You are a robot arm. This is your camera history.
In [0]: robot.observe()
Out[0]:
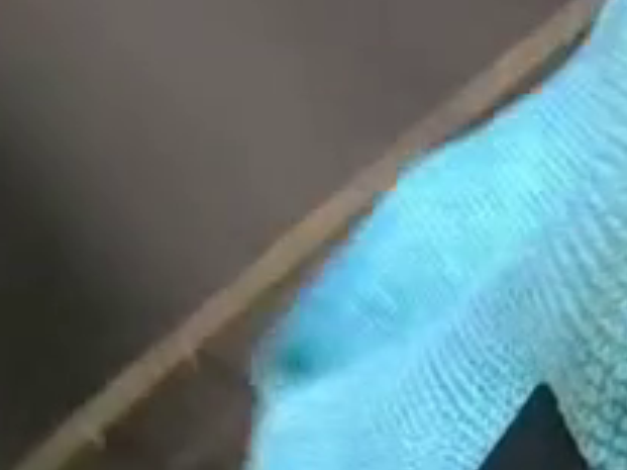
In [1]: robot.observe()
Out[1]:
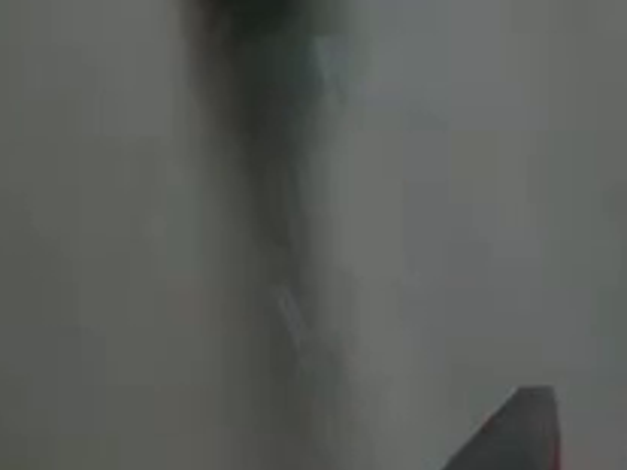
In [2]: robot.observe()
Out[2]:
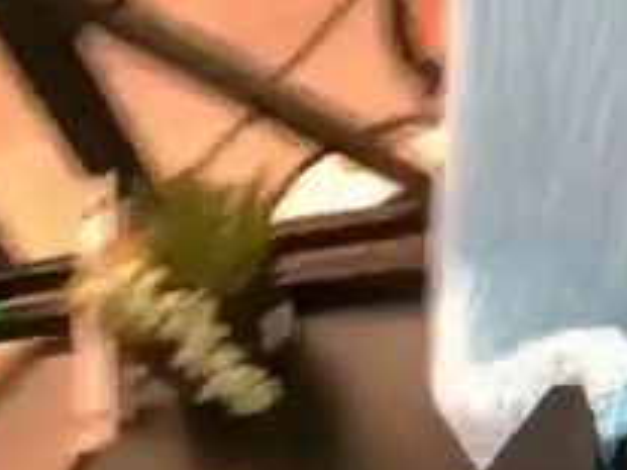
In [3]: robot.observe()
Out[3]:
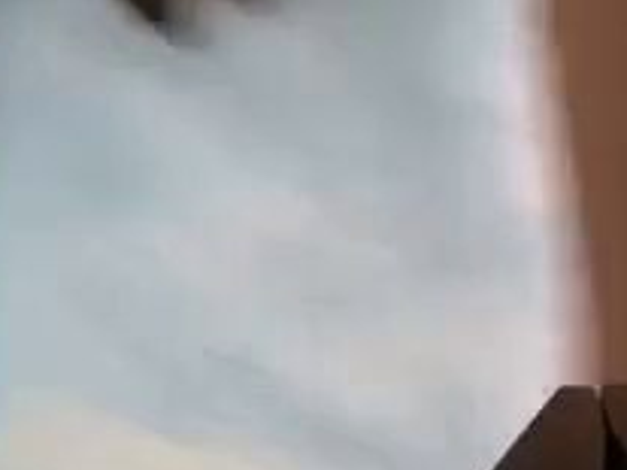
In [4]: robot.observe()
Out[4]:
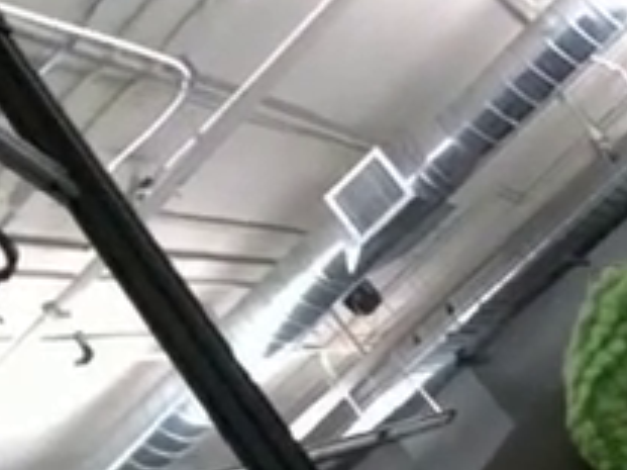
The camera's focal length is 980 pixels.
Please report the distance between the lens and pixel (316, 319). 503.1 cm
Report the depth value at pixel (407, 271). 518.2 cm
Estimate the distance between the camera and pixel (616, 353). 8.6 cm
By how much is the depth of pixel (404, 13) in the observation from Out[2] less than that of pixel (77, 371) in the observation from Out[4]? 136.7 cm
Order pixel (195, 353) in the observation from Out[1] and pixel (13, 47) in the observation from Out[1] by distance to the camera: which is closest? Pixel (195, 353) in the observation from Out[1]
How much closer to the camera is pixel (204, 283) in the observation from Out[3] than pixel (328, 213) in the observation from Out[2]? 38.2 cm
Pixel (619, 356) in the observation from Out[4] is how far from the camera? 8.6 cm
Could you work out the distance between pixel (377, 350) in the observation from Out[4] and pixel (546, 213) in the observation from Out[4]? 113.2 cm
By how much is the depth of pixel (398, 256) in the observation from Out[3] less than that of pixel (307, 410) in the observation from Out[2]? 27.1 cm
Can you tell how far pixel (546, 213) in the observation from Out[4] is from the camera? 498.2 cm
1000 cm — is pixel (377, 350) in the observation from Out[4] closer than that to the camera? Yes
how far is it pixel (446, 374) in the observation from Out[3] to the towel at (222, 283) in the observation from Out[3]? 5.6 cm
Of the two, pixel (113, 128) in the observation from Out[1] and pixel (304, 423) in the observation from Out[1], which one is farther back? Pixel (113, 128) in the observation from Out[1]
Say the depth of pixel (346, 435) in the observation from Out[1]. 24.4 cm
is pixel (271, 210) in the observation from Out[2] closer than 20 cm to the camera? No
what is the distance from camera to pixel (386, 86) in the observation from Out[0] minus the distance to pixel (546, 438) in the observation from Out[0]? 26.4 cm
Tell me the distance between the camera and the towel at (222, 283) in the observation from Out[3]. 23.0 cm
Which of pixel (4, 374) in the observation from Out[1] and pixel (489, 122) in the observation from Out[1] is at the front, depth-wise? Pixel (4, 374) in the observation from Out[1]
